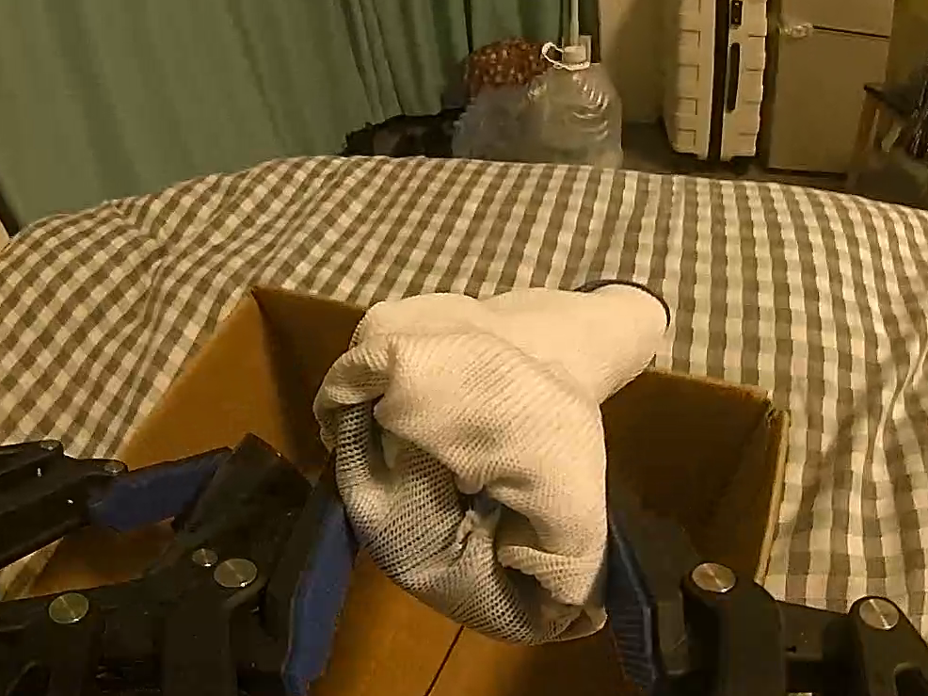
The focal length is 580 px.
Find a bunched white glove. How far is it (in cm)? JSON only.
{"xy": [503, 427], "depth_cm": 9.3}
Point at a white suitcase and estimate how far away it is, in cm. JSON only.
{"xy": [714, 69], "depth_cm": 143.0}
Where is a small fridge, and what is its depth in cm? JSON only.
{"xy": [832, 40], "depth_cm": 129.5}
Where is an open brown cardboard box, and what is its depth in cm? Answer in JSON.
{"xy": [738, 464], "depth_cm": 17.9}
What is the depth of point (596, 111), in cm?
139.3
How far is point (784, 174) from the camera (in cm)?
159.1
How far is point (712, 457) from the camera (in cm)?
18.4
